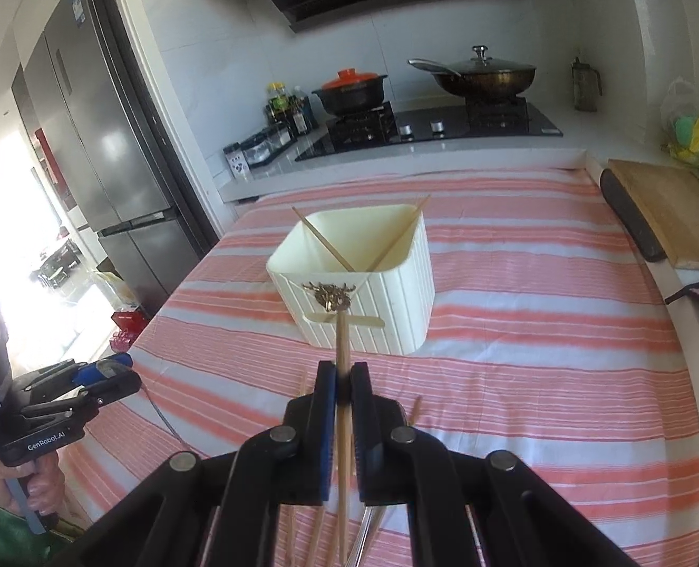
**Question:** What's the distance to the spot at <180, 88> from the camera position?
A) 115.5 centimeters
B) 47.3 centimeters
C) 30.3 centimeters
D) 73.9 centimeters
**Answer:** D) 73.9 centimeters

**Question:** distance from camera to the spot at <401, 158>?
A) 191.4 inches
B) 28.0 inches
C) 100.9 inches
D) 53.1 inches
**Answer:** B) 28.0 inches

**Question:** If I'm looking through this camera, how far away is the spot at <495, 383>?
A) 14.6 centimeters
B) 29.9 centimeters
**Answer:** B) 29.9 centimeters

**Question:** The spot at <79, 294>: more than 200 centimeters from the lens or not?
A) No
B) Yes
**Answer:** B) Yes

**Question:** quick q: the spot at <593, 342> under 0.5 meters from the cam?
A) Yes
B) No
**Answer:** A) Yes

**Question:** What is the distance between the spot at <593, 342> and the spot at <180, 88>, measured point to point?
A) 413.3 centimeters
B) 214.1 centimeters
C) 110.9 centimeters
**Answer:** C) 110.9 centimeters

